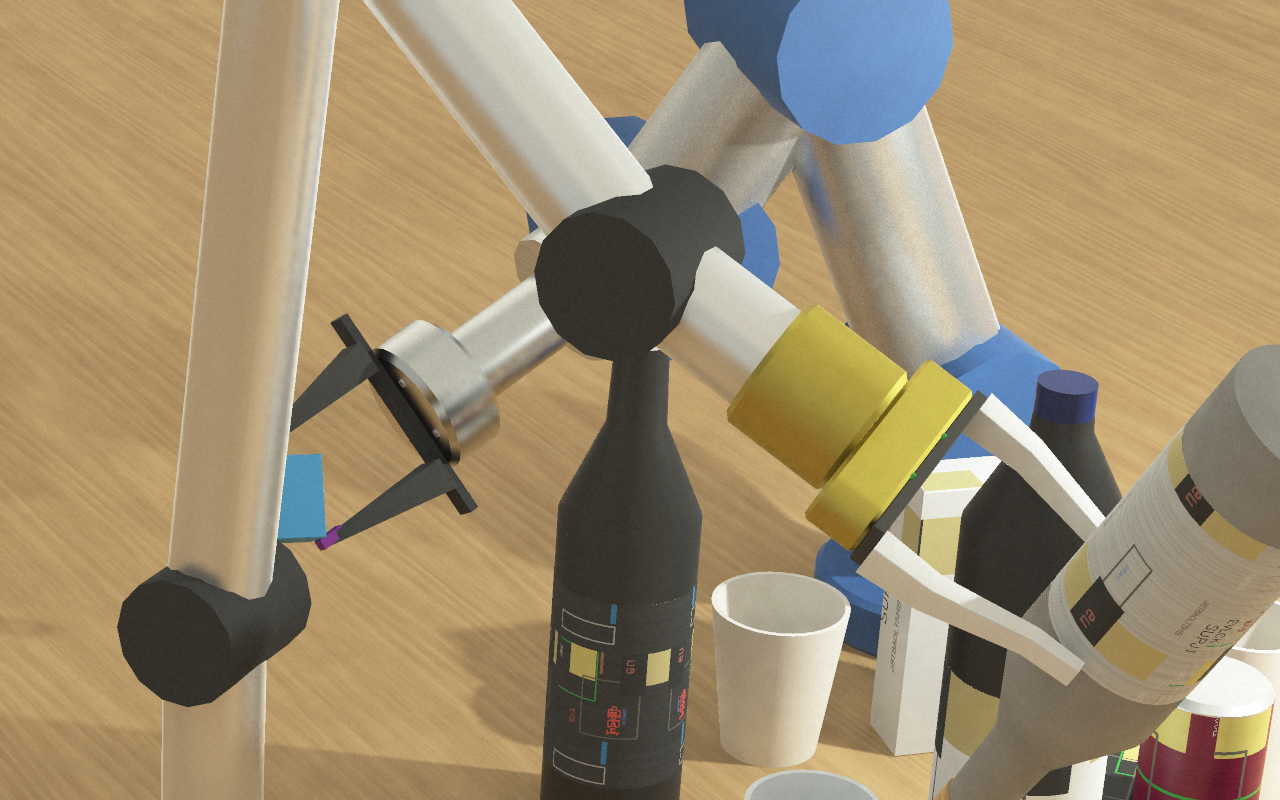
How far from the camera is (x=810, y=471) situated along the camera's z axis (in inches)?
56.76

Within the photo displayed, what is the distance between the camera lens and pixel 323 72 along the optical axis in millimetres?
1530

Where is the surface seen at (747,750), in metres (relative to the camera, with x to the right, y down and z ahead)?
(0.061, 0.198, 1.889)

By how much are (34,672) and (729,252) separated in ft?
2.12

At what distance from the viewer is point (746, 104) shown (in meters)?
1.86

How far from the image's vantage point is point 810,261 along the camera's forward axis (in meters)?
2.62

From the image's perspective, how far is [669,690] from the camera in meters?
1.77

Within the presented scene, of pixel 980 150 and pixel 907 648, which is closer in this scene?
pixel 907 648

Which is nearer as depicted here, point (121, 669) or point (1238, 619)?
point (1238, 619)

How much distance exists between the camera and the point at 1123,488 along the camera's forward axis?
226.8 cm

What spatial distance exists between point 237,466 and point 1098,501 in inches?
16.46

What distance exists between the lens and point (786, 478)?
7.372ft

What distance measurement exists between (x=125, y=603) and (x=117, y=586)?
0.40 metres

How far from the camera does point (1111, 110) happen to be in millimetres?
3011

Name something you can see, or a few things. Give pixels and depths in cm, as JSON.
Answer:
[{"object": "cup", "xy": [775, 663], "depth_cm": 185.4}]

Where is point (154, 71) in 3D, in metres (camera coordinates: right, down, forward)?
(-0.426, -0.288, 2.935)

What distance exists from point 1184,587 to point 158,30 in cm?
184.3

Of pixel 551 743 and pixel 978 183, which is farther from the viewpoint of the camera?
pixel 978 183
